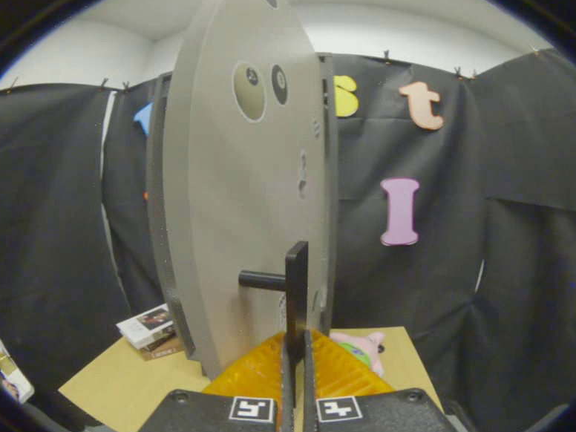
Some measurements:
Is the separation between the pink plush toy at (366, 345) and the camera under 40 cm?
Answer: No.
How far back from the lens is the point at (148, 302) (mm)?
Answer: Around 998 mm.
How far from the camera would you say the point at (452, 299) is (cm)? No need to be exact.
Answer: The depth is 85 cm.
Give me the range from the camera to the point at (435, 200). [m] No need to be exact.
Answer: Maybe 0.84 m.
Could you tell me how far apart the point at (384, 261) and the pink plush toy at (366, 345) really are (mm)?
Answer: That's roughly 410 mm.
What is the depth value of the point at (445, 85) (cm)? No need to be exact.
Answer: Estimated at 72 cm.
